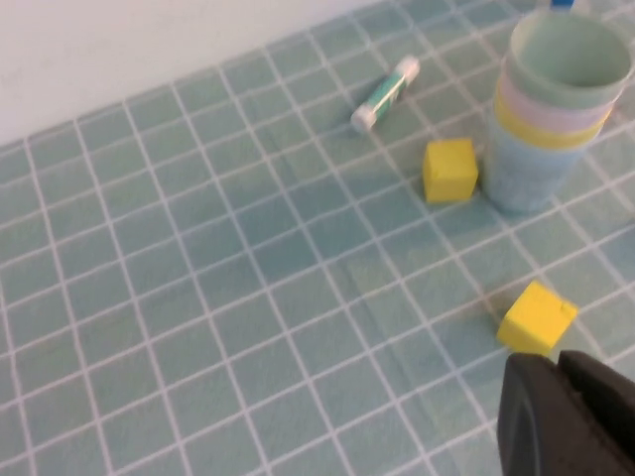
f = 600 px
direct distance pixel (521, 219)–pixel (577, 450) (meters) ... 0.434
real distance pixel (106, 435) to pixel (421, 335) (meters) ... 0.234
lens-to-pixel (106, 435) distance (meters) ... 0.423
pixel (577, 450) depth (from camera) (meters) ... 0.081
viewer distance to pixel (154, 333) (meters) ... 0.463
